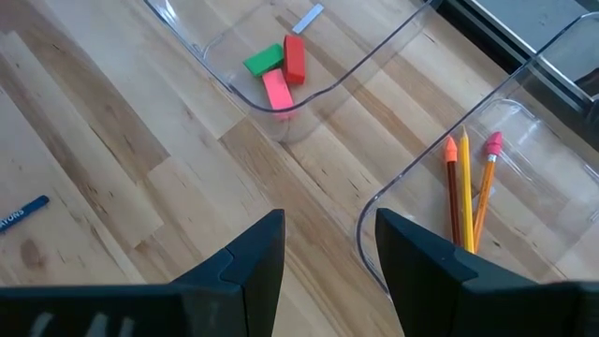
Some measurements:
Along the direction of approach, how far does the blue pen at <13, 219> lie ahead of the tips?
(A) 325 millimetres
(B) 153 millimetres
B
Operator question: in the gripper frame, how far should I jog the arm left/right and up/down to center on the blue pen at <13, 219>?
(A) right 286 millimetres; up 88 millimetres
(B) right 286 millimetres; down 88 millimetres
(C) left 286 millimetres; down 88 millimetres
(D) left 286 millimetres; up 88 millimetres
C
